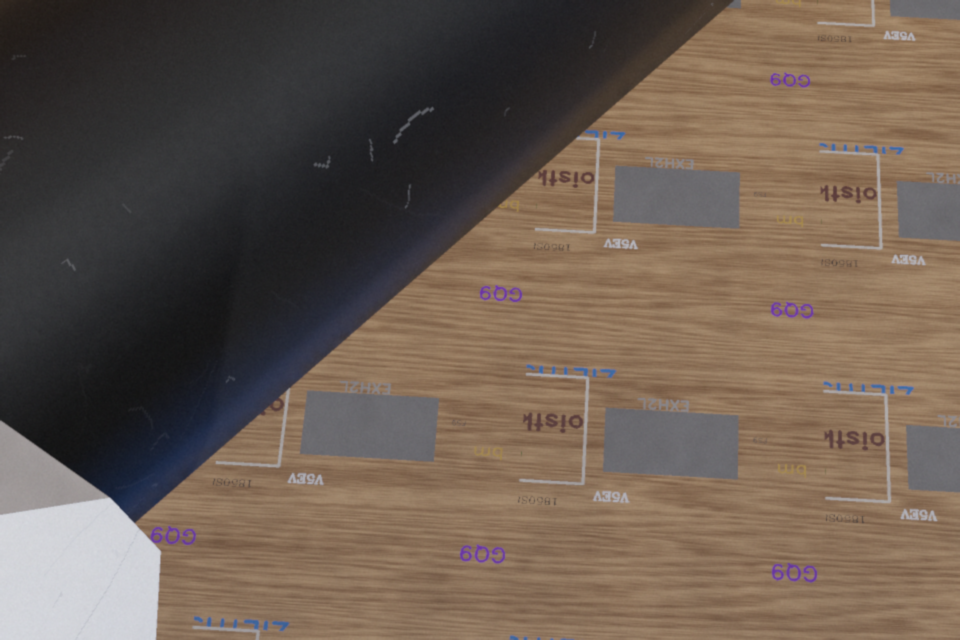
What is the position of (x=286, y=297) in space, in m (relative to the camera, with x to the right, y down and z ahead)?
(-0.028, -0.003, 0.344)

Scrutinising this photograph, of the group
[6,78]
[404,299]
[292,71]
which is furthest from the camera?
[404,299]

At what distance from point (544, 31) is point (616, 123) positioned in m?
1.397

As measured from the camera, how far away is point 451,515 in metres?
1.603

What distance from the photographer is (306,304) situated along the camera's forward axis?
0.350m

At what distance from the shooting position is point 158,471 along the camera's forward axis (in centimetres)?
33.1

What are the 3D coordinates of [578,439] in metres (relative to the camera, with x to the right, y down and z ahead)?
(0.068, 0.083, 1.636)

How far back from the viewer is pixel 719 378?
65.46 inches

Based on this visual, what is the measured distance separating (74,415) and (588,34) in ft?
0.451

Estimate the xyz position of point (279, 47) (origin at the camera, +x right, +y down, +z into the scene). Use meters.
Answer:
(-0.030, -0.040, 0.348)

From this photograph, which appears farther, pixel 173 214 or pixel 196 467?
pixel 196 467

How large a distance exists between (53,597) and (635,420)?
138.0cm

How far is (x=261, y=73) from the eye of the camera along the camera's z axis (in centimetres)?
34.3

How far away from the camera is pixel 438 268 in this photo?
5.615 ft

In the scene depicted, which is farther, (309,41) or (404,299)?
(404,299)

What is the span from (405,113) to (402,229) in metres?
0.018

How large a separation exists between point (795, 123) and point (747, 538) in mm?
356

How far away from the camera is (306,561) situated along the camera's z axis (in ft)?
5.198

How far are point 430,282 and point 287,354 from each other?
1354 millimetres

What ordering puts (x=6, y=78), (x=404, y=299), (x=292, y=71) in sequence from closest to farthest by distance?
1. (x=6, y=78)
2. (x=292, y=71)
3. (x=404, y=299)

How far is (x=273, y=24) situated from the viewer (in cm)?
35.0

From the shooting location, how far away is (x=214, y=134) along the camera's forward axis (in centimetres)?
33.3
